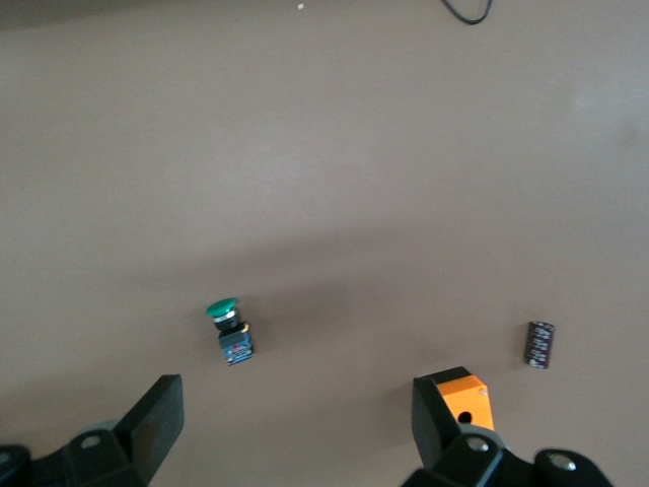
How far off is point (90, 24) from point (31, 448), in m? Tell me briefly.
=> Best guess: 0.537 meters.
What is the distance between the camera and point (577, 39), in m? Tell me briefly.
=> Roughly 0.530 meters.
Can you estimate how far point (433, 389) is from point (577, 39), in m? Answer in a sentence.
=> That's roughly 0.598 meters.
